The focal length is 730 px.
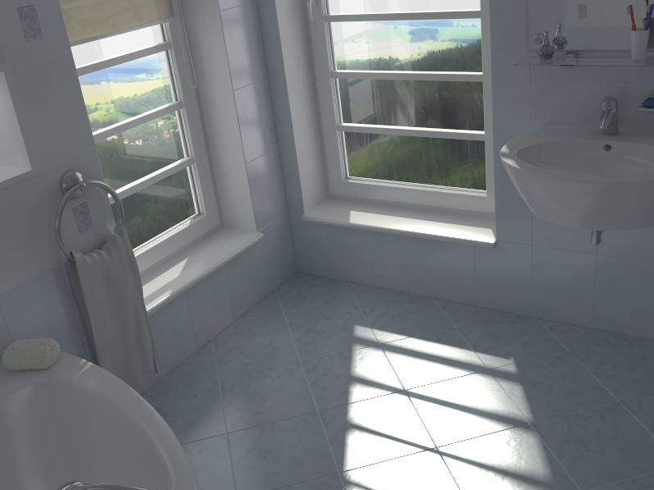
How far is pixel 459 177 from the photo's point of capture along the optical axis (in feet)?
10.6

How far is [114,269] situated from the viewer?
8.53 ft

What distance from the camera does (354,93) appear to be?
131 inches

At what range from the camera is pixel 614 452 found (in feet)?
7.56

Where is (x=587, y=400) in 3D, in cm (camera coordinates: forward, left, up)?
(255, -91, -54)

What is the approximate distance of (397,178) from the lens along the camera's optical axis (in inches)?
134

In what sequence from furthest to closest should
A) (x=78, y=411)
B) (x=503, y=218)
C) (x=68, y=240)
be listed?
(x=503, y=218)
(x=68, y=240)
(x=78, y=411)

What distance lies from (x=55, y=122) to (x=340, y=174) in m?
1.50

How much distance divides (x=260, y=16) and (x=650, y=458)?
230cm

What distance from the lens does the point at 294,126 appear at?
3.35m

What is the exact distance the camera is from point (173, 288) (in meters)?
2.96

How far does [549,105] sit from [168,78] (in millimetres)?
1552

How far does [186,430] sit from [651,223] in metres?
1.74

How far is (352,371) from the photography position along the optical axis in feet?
9.42

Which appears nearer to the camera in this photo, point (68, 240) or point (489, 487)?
point (489, 487)

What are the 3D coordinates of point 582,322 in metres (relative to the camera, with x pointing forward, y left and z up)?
(2.95, -1.04, -0.31)

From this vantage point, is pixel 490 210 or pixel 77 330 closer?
pixel 77 330

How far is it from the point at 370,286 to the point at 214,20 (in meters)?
1.40

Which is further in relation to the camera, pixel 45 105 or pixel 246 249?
pixel 246 249

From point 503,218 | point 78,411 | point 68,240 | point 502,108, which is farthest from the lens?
point 503,218

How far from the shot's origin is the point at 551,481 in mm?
2230

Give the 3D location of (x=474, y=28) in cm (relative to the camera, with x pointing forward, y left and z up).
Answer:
(289, -59, 87)

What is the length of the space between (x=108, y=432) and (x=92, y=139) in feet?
3.29
